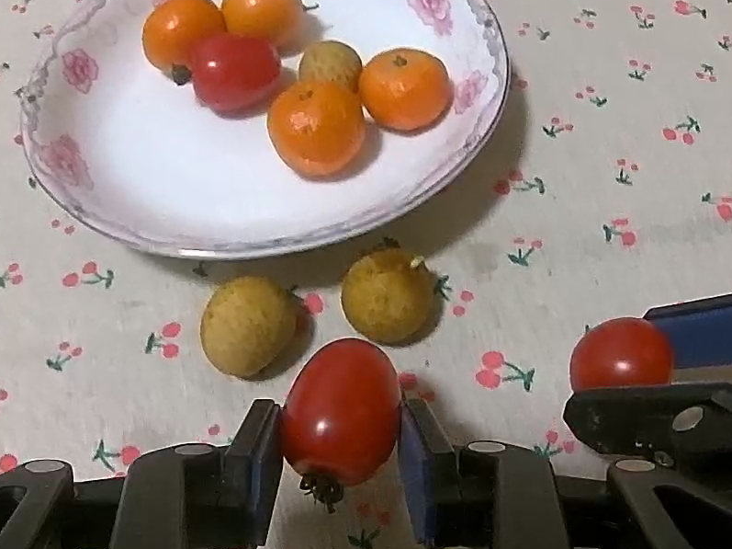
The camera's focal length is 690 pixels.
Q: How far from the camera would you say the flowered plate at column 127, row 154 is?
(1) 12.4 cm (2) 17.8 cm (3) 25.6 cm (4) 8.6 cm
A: 3
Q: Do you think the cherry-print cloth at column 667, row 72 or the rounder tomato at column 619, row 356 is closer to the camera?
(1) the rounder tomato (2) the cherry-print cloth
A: 1
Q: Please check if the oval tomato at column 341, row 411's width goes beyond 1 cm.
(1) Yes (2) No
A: 1
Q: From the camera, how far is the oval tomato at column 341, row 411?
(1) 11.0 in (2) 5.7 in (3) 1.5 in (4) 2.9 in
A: 2
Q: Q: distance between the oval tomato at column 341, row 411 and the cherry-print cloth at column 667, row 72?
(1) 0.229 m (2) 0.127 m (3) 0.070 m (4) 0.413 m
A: 1
